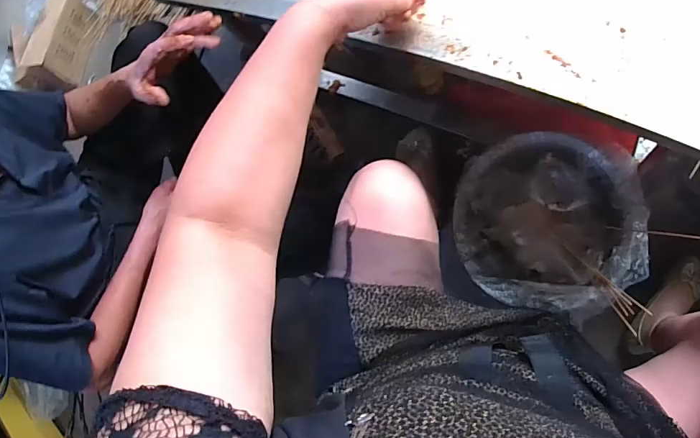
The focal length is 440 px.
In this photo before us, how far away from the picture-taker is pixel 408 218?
1.584 ft

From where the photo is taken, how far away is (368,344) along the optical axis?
47.2 centimetres

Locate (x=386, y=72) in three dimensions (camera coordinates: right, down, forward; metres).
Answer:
(0.079, -0.351, 1.028)

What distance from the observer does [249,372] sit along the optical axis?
0.247 metres

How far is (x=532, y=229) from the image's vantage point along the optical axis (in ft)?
2.201

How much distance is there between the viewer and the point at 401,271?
477 millimetres

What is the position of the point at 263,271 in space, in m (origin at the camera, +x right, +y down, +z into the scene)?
(-0.065, 0.039, 0.325)

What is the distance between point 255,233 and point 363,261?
17.7 cm

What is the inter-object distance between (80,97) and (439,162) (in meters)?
0.722

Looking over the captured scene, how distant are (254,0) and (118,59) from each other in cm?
31.3

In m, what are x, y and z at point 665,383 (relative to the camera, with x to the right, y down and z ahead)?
(0.336, 0.198, 0.377)

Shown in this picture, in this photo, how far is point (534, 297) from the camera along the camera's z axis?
1.899 ft

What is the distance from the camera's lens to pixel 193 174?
0.307 m

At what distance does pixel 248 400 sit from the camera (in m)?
0.226

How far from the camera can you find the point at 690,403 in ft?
1.113
